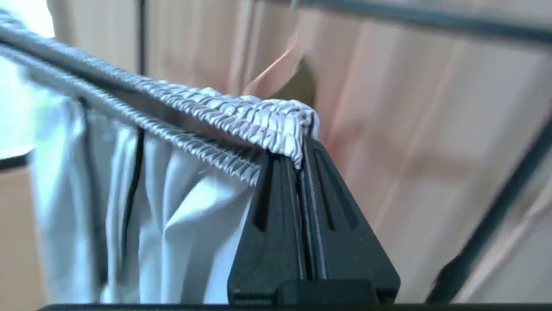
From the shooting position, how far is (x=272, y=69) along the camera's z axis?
0.57 meters

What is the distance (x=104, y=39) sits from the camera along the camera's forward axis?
0.72m

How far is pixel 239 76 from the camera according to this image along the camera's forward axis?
599 mm

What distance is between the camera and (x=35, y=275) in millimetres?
953

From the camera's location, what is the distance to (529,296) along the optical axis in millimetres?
534

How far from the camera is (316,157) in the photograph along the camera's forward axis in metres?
0.12
